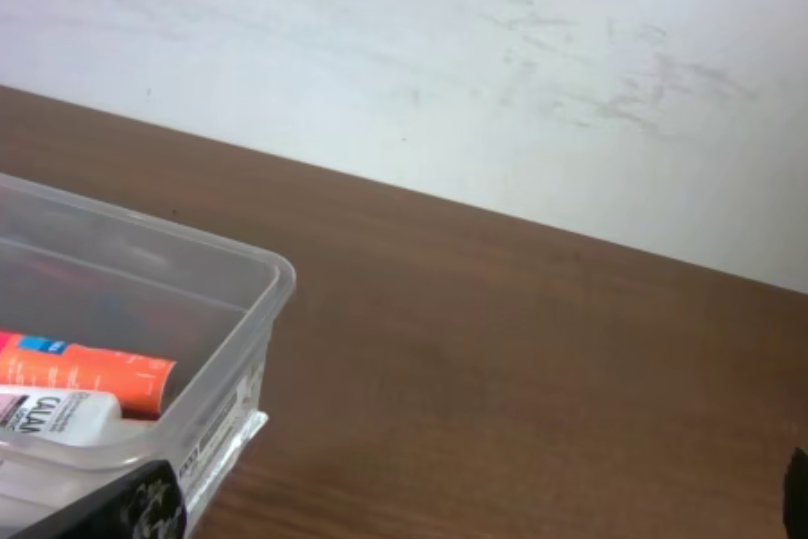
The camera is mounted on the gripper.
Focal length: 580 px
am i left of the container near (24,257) Nope.
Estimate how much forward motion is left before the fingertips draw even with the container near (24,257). 189 millimeters.
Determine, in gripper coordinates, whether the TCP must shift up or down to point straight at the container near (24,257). Down.
